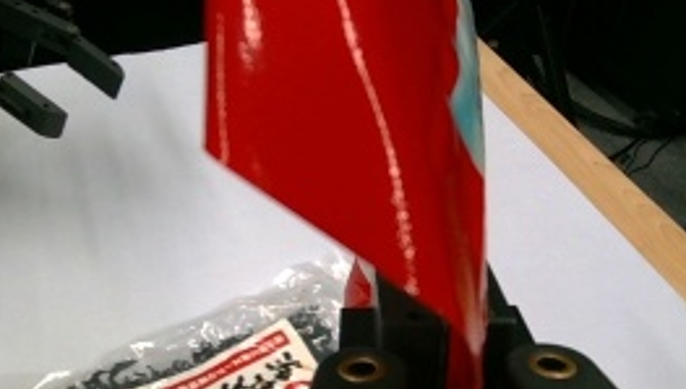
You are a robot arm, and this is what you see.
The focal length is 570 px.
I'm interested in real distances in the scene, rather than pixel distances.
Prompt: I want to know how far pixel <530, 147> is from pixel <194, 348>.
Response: ~34.7cm

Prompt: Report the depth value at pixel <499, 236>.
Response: ~44.3cm

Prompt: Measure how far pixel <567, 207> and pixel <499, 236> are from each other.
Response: ~7.3cm

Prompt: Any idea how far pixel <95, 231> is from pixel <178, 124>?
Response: ~13.6cm

